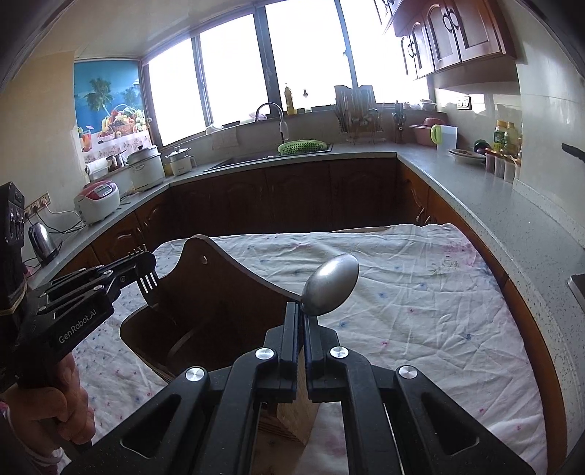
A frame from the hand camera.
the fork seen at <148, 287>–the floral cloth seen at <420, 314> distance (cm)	31
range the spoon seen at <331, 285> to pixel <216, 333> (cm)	9
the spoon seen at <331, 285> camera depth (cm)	10
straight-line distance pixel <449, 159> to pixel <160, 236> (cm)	164
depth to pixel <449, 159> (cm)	78
